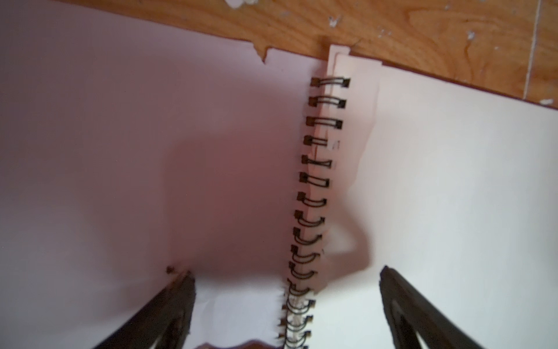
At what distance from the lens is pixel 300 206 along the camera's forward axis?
9.9 centimetres

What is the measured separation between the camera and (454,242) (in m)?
0.117

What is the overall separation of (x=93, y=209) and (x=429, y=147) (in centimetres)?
16.5

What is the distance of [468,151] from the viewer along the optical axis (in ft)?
0.364

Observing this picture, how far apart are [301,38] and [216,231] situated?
0.093 meters

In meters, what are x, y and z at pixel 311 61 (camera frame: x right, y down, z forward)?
(0.014, -0.047, 0.090)

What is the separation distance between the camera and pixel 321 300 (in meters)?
0.108

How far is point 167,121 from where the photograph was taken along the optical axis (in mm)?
83

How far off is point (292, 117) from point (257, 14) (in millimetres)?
43

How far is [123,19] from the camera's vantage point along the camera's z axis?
0.075 m

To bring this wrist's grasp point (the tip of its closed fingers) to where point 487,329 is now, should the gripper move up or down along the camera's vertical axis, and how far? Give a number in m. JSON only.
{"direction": "down", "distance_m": 0.051}

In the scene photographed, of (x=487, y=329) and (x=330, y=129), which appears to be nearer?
(x=330, y=129)

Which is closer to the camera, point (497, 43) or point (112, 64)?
point (112, 64)

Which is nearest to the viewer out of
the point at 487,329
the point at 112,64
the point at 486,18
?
the point at 112,64

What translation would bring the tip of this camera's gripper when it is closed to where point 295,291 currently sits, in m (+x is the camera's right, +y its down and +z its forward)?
(0.007, 0.008, 0.005)

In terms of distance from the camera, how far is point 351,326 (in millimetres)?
115

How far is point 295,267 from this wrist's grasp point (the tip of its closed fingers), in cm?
1.0

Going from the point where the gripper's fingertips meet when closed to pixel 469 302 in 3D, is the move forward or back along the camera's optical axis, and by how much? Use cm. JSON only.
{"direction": "forward", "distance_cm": 3.0}

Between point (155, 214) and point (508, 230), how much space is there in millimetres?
204

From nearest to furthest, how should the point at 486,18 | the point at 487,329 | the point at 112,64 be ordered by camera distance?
the point at 112,64
the point at 486,18
the point at 487,329

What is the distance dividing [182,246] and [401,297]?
0.097 m

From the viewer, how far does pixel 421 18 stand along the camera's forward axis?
9.8cm

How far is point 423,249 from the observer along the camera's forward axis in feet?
0.375

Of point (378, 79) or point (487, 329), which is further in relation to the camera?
point (487, 329)

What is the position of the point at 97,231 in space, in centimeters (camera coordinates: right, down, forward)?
(-7.9, 2.5, 8.4)

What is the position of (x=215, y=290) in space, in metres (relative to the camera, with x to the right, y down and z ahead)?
(-0.033, 0.056, 0.097)

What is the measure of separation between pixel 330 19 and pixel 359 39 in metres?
0.017
